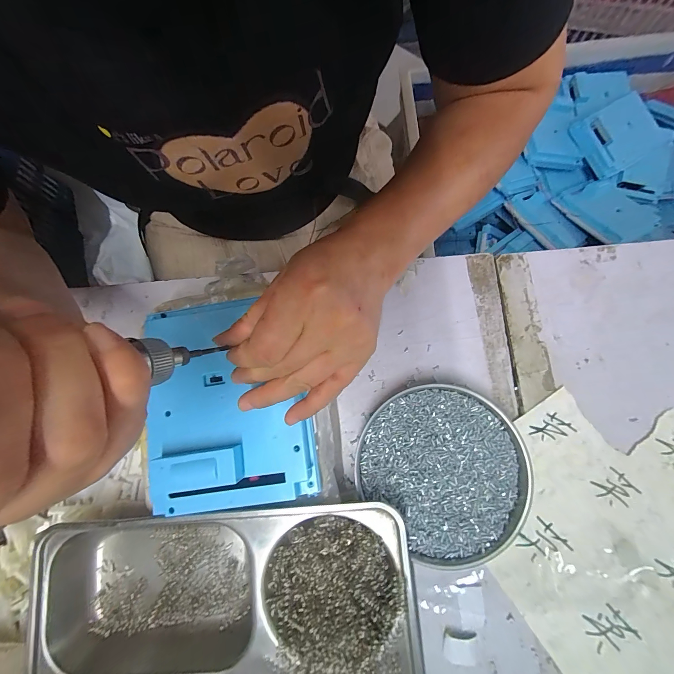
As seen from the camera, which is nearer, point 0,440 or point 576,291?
point 0,440

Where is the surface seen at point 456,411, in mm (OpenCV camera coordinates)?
(103, 64, 263)

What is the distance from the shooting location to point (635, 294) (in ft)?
0.935

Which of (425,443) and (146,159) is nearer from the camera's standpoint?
(146,159)

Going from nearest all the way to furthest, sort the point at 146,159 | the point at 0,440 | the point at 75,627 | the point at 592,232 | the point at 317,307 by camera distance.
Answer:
the point at 0,440 < the point at 317,307 < the point at 146,159 < the point at 75,627 < the point at 592,232

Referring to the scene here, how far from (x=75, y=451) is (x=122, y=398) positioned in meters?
0.019

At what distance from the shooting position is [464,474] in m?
0.258

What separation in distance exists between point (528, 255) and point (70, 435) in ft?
1.144

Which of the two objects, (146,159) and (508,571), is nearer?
(146,159)

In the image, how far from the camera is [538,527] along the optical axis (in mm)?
249

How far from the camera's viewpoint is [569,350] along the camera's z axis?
277 mm

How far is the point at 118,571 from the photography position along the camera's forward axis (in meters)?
0.261

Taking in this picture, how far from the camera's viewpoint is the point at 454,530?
0.244 m

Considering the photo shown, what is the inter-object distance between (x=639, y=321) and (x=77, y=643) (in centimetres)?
54.3

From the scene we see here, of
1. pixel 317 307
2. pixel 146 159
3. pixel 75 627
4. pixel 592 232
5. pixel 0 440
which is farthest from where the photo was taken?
pixel 592 232

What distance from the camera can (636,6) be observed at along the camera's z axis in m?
0.933

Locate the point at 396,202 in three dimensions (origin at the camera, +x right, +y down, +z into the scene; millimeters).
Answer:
(43, -97, 219)

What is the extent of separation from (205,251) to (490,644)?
48.4 centimetres

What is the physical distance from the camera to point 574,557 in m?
0.241

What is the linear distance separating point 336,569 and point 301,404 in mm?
127

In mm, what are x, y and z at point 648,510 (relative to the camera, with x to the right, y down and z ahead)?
(254, 142, 248)

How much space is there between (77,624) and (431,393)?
342 millimetres

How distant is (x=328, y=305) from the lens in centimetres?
16.0
